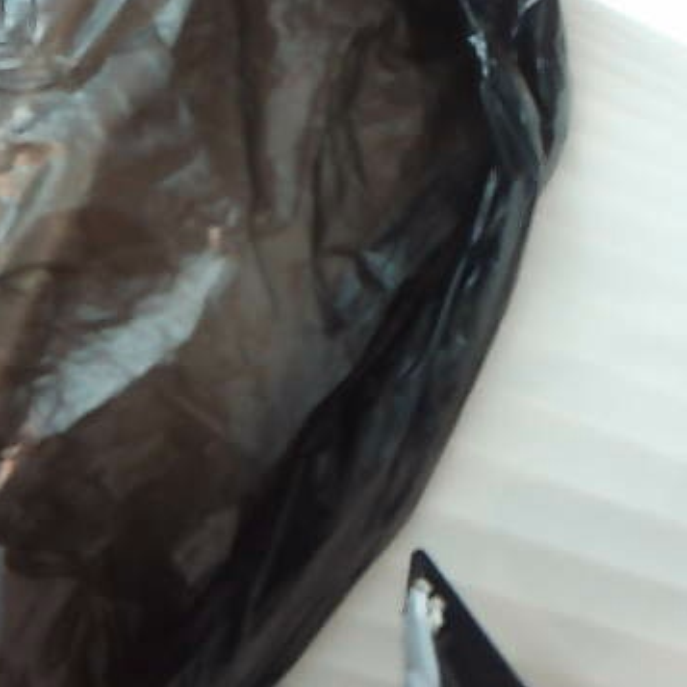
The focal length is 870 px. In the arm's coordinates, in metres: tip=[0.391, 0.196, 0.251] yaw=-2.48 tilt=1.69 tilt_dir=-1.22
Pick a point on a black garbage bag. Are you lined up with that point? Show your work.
Black garbage bag: at (226, 226)
Where the gripper would land if lowered straight down: (200, 565)
Error right in the picture ~ 0.033 m
Error up in the picture ~ 0.015 m
Picture right, in the arm's axes = (cos(yaw), sin(yaw)) = (cos(-2.48), sin(-2.48)) = (-0.789, -0.614)
Picture up, in the arm's axes = (-sin(yaw), cos(yaw)) = (0.614, -0.789)
Move = error right * picture right + error up * picture up = 0.033 * (-0.789, -0.614) + 0.015 * (0.614, -0.789) = (-0.017, -0.032) m
New position = tip + move = (0.391, 0.196) + (-0.017, -0.032) = (0.374, 0.164) m
Length of the move = sqrt((-0.017)**2 + (-0.032)**2) = 0.036 m
Lined up (within 0.02 m)? 0.036 >= 0.02, so no
